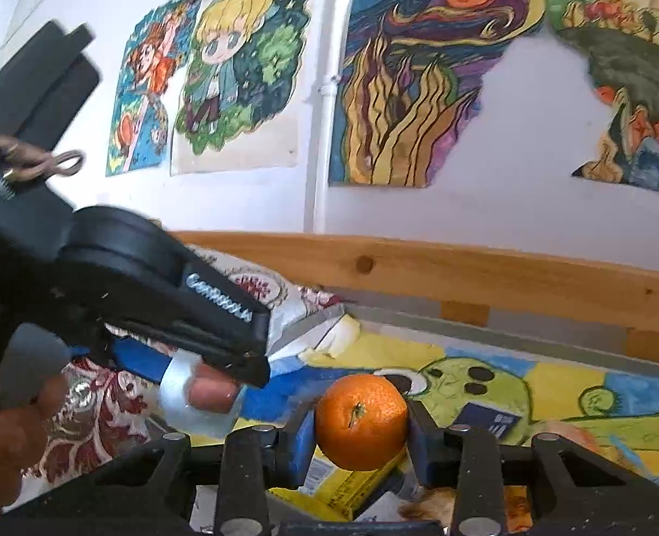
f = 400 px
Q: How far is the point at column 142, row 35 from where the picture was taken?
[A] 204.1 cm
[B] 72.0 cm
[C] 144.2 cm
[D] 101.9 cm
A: B
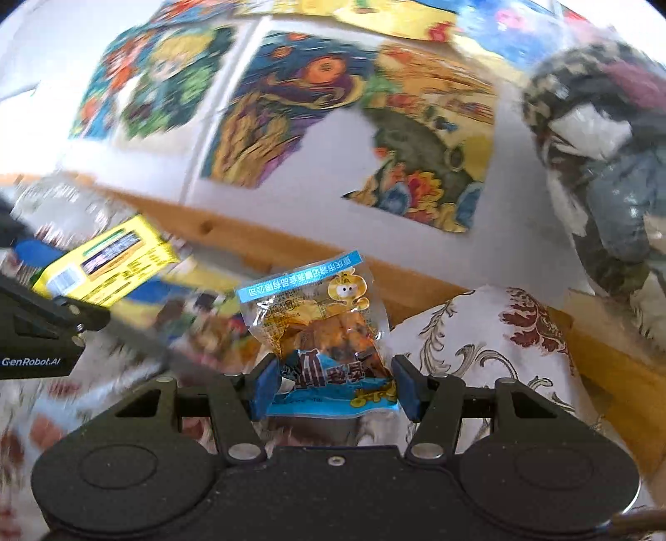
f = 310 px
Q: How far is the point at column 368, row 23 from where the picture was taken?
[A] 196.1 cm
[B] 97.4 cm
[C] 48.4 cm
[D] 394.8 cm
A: C
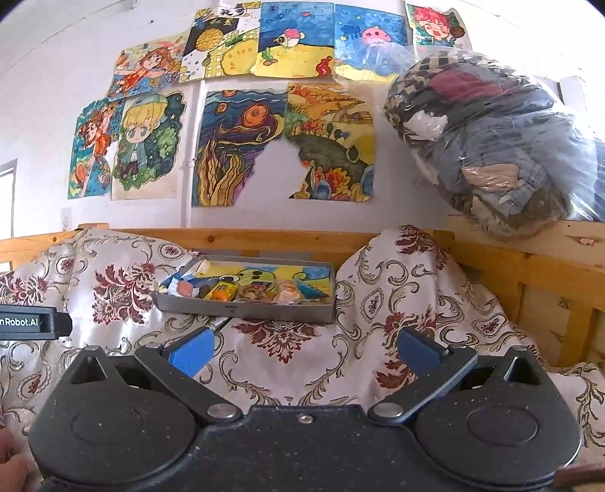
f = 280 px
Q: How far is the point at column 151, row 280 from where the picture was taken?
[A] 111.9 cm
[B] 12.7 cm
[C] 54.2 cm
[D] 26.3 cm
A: C
